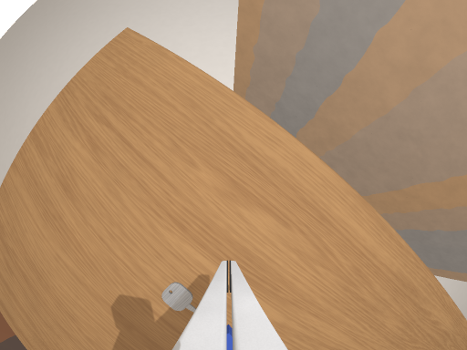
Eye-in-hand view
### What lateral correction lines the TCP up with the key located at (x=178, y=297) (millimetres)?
left: 51

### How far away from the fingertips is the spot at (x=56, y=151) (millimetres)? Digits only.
255

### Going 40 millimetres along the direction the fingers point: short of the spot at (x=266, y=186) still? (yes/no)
yes

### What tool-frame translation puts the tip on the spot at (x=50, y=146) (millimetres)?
left: 240, up: 85 and forward: 94

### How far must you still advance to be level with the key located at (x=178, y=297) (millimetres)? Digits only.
29

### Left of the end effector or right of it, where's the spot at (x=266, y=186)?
right

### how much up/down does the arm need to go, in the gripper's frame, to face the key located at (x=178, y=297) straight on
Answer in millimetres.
down: 67

